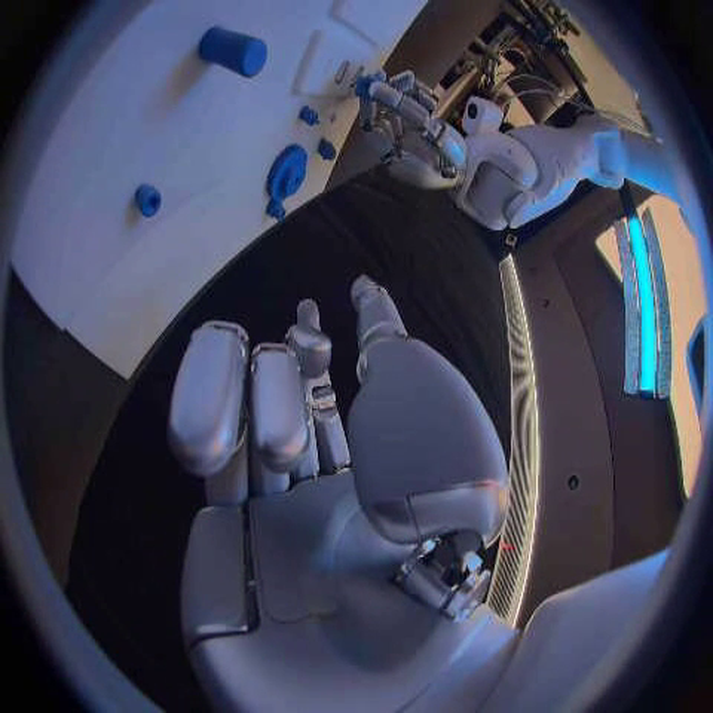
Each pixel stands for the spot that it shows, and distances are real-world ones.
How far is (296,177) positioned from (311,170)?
0.08m

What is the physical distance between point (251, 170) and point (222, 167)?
4.1 centimetres

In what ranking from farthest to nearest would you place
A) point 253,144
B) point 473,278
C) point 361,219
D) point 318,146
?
point 473,278 → point 361,219 → point 318,146 → point 253,144

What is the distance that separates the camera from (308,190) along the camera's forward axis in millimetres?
289

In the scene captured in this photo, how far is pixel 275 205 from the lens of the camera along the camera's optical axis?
0.709ft

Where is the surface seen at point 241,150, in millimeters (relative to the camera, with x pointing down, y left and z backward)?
(-139, 93, -119)

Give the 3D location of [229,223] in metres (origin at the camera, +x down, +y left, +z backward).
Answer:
(-0.113, 0.131, -0.172)

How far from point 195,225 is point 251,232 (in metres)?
0.10

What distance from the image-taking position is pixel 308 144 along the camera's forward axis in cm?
19.5

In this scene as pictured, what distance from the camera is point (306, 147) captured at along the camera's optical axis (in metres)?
0.20

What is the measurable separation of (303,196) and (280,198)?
0.335 feet

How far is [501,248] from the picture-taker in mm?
2124

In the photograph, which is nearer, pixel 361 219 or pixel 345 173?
pixel 345 173

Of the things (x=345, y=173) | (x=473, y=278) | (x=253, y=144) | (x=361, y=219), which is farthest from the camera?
(x=473, y=278)

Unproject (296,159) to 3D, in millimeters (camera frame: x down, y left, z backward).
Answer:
(-175, 61, -177)

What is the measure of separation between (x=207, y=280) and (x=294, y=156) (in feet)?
0.50

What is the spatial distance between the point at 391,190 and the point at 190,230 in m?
1.42

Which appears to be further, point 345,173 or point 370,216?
point 370,216

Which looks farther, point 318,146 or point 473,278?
point 473,278

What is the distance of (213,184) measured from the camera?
0.387ft

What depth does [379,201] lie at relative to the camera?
1082 mm

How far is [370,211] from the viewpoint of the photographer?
3.275ft

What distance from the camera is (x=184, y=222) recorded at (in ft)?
0.38
